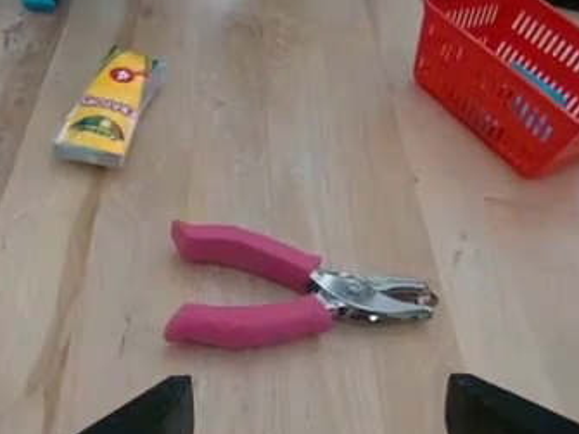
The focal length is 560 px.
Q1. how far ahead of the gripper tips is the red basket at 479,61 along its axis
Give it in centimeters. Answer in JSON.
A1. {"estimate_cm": 30.6}

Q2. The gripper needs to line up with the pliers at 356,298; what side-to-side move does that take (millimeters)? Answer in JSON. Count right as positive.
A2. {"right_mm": 33}

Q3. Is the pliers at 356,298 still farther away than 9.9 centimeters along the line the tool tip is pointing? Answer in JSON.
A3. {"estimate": true}

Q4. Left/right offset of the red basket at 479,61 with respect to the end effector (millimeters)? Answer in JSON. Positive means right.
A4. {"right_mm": 130}

